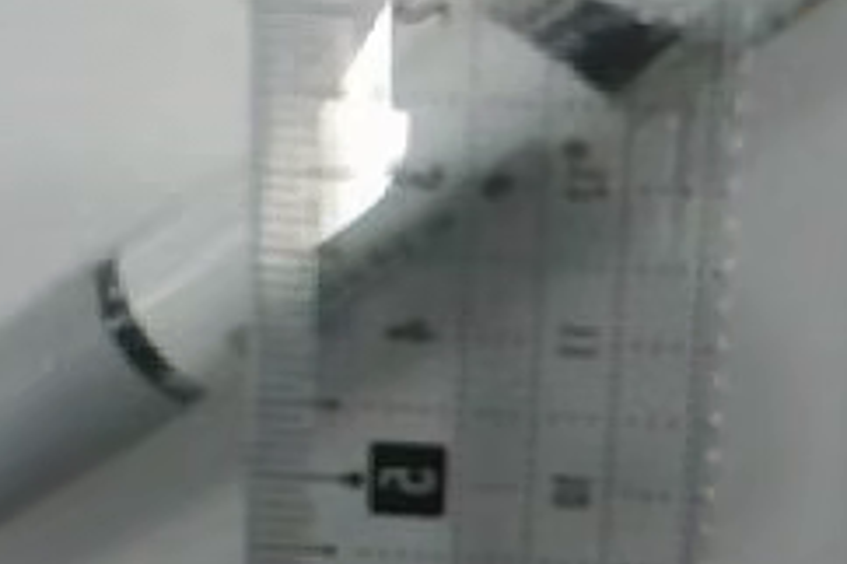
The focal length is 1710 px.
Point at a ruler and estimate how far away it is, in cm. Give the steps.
Position in the image: (488, 141)
Edges: (252, 386), (710, 396)
Size in the image = sqrt((710 - 252)**2 + (396 - 386)**2) = 458 px
Actual size ~ 2.9 cm
Depth = focal length * actual size / size in the image = 1710 * 2.9 / 458 = 10.8 cm
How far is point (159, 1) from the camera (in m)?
0.116
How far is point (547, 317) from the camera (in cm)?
10.7
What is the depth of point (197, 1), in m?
0.116
